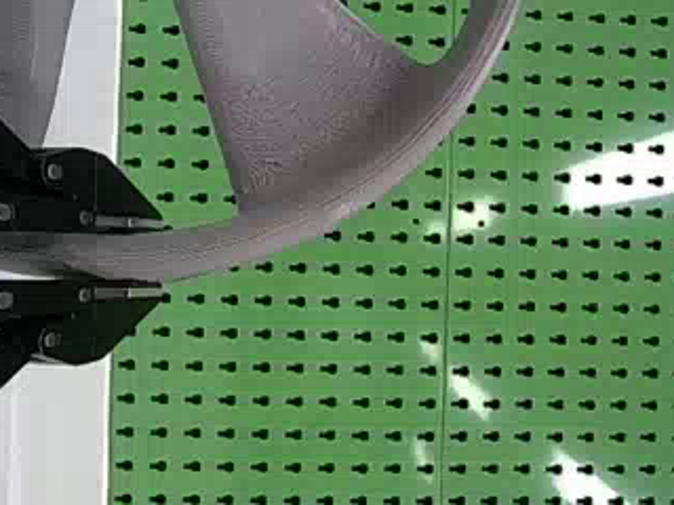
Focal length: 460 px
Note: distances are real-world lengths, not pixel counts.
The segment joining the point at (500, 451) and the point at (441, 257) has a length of 308 mm.
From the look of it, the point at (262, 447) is 673 mm from the camera.
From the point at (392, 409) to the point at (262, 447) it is 202 mm.
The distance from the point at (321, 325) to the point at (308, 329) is 20 mm.
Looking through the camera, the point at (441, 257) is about 684 mm away.
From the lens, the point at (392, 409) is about 678 mm away.
